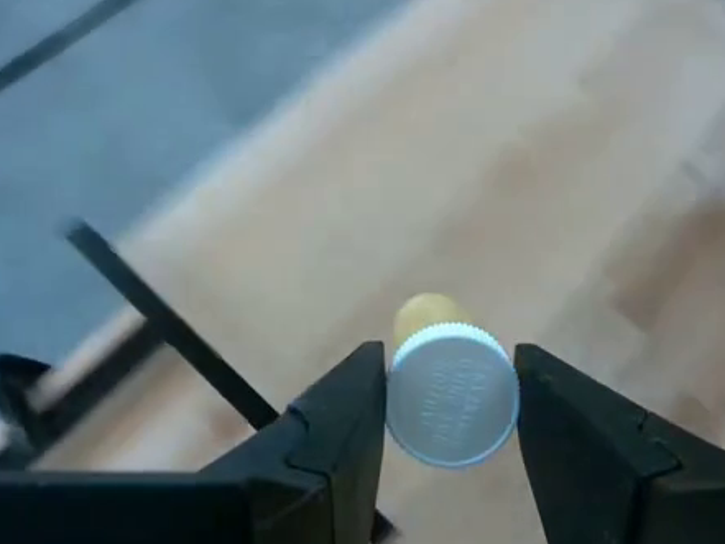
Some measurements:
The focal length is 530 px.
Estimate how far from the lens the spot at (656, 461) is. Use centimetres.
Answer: Around 5.9 cm.
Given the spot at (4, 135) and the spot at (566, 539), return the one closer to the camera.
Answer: The spot at (566, 539).
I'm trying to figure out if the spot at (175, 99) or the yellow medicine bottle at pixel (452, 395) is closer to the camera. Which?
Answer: The yellow medicine bottle at pixel (452, 395).
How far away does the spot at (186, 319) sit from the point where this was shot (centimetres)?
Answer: Around 27.5 cm.
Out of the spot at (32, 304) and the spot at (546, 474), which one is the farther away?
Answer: The spot at (32, 304).
